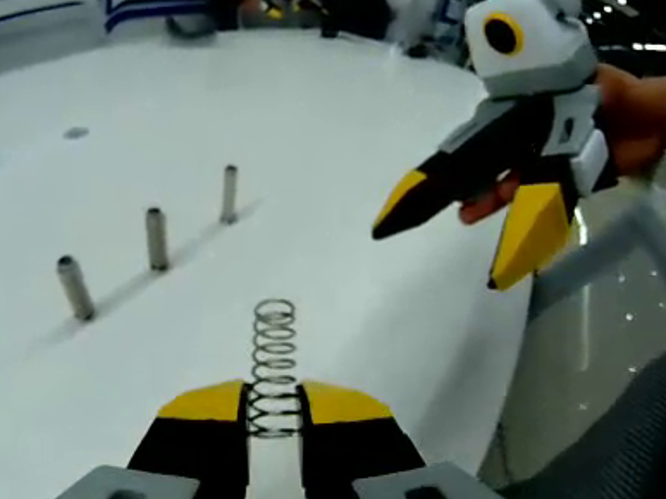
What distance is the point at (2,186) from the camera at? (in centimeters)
The point at (2,186) sits about 28.8 centimeters away.
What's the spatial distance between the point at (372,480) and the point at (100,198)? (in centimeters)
It comes to 36.9 centimeters.
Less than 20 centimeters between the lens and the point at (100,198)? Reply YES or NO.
NO
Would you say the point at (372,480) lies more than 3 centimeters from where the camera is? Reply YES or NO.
YES
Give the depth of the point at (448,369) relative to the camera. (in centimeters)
It's about 26.6 centimeters away.
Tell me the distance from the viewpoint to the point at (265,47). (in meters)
The camera is 1.016 meters from the point at (265,47).
